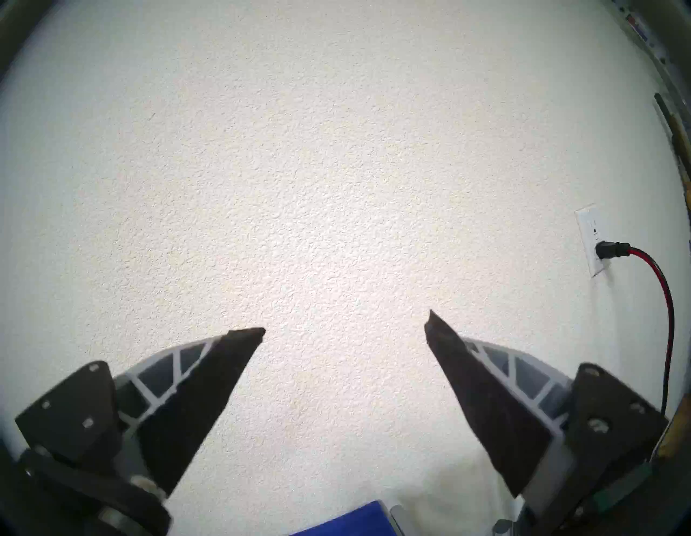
Checking: how far is the bare wall at pixel 337,186 from my camera right now?
(A) 44.8 centimeters
(B) 67.4 centimeters
(C) 29.8 centimeters
(D) 101.3 centimeters
(C) 29.8 centimeters
What is the depth value of the spot at pixel 423,367?
(A) 30.3 centimeters
(B) 20.9 centimeters
(A) 30.3 centimeters
So how far away from us is the spot at pixel 241,288 in this picture?
(A) 27.1 centimeters
(B) 17.4 centimeters
(A) 27.1 centimeters
